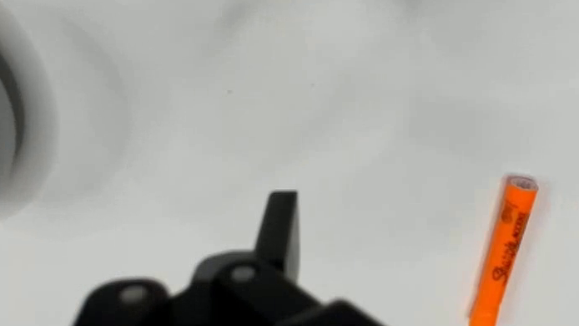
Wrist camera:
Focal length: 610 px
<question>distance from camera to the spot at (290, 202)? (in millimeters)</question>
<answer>About 151 mm</answer>
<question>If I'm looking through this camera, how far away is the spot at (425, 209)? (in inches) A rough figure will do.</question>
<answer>About 16 in</answer>
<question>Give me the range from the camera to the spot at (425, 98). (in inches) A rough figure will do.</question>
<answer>About 14 in</answer>
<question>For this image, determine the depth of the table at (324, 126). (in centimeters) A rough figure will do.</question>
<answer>About 39 cm</answer>
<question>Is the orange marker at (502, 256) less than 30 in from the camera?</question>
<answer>Yes</answer>
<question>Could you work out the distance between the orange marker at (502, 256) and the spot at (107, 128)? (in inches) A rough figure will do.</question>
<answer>About 11 in</answer>
